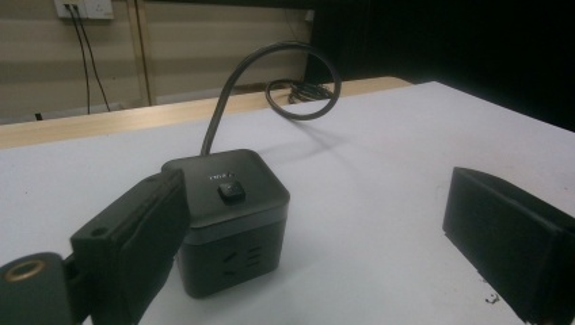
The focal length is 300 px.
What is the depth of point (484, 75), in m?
0.887
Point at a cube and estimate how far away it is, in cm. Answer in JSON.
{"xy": [231, 217], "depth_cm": 14.3}
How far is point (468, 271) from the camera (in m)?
0.204
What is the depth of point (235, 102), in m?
0.443
